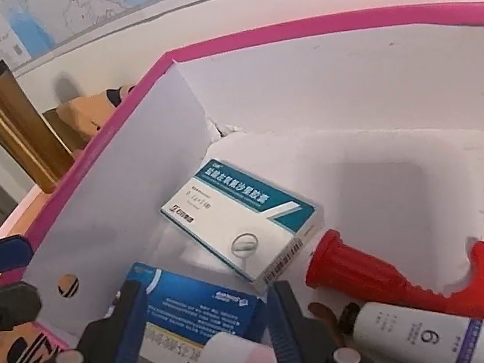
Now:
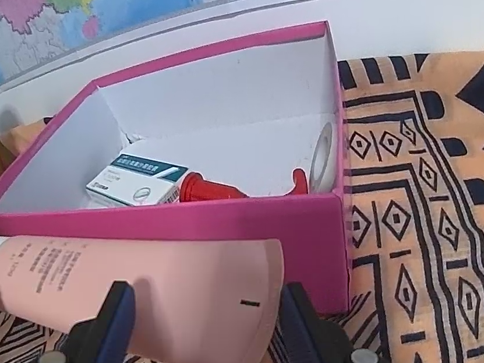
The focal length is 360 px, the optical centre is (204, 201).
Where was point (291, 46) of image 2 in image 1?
[474, 32]
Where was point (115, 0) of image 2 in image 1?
out of view
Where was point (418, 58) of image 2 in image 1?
out of view
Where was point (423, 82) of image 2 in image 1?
out of view
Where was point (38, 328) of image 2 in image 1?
out of view
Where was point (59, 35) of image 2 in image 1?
out of view
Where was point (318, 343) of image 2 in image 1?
on the gripper
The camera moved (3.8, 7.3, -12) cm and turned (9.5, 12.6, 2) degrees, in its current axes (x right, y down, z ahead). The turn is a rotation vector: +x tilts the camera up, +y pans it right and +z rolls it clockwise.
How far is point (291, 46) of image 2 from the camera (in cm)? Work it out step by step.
Same point in image 1: (474, 32)
Lens distortion: too large to triangulate
Depth ~ 32.4 cm
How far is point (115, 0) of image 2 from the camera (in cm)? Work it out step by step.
Same point in image 1: out of view, so can't triangulate
Depth ~ 39.5 cm
